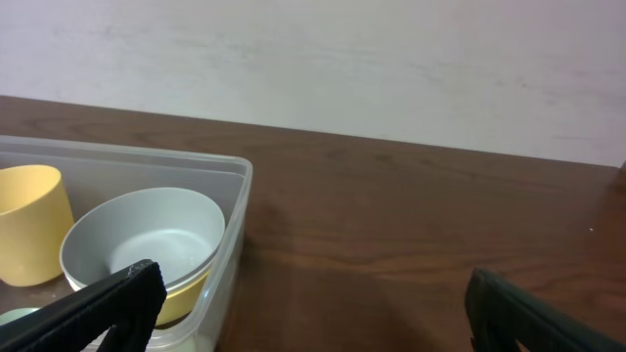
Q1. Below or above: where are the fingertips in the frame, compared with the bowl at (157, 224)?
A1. Below.

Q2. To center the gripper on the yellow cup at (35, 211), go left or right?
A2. left

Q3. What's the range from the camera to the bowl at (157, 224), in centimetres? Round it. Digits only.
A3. 30

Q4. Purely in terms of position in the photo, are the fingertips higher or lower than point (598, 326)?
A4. Higher.

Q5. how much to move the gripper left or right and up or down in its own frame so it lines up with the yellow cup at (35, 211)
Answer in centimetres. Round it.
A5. left 21, then down 5

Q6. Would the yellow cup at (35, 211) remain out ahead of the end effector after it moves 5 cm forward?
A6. Yep.

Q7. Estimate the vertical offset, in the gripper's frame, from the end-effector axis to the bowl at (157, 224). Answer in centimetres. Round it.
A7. down 10

